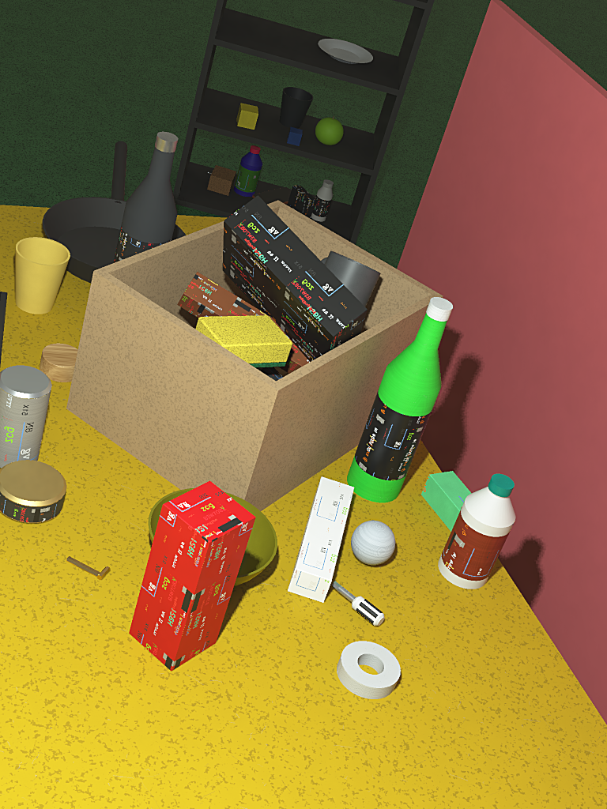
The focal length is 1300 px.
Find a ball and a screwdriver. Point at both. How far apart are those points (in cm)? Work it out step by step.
Ball: pixel (373, 543), depth ~ 162.6 cm
Screwdriver: pixel (362, 606), depth ~ 157.0 cm
Gap in the image plane ~ 7.2 cm
Depth gap = 162.6 - 157.0 = 5.6 cm
Total distance = sqrt(gap in the image plane**2 + depth gap**2) = sqrt(7.2**2 + 5.6**2) = 9.1 cm
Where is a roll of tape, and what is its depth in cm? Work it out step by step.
Pixel: (364, 679)
Edge pixels: (340, 658), (396, 681)
Span in the image = sqrt((396 - 340)**2 + (681 - 658)**2) = 61 px
Real span ~ 6.9 cm
Distance from the camera = focal length * real span / span in the image = 1300 * 6.9 / 61 = 147.0 cm
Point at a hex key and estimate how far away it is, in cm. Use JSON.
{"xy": [88, 569], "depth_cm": 151.5}
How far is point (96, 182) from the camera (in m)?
3.756
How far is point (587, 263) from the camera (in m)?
2.024
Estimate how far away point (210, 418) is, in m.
1.608
